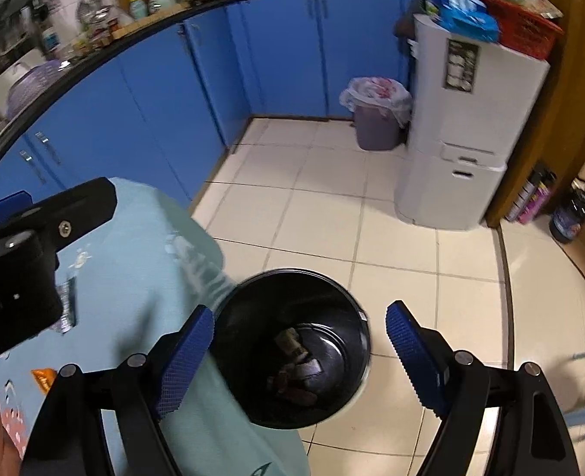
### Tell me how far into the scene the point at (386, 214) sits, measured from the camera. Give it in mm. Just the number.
978

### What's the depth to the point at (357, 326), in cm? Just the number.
33.0

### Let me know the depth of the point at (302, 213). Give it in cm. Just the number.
103.9

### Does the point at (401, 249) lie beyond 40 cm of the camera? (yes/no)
Yes

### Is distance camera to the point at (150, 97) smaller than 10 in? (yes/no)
No

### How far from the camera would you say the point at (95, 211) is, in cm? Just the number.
8.2

